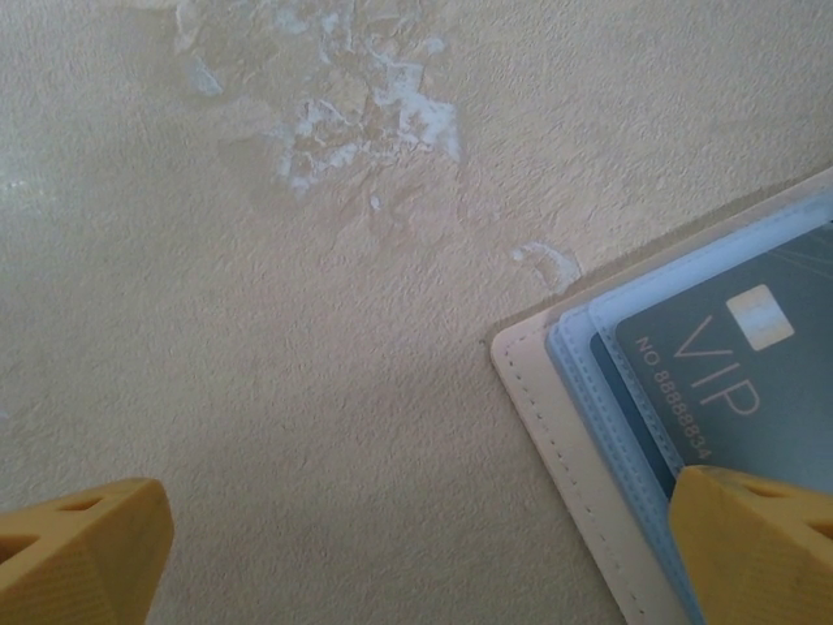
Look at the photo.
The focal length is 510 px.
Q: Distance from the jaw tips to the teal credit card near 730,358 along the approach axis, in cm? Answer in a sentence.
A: The approach-axis offset between the TCP and the teal credit card near 730,358 is 1.3 cm.
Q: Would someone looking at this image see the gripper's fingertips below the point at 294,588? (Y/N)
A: N.
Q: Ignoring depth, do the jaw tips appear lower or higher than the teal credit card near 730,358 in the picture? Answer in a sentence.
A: In the picture, the jaw tips appear lower than the teal credit card near 730,358.
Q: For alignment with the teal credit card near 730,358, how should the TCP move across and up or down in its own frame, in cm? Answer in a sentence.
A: It's 6.0 cm right and 2.2 cm up in the gripper's frame.
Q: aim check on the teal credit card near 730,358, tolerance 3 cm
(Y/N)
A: N
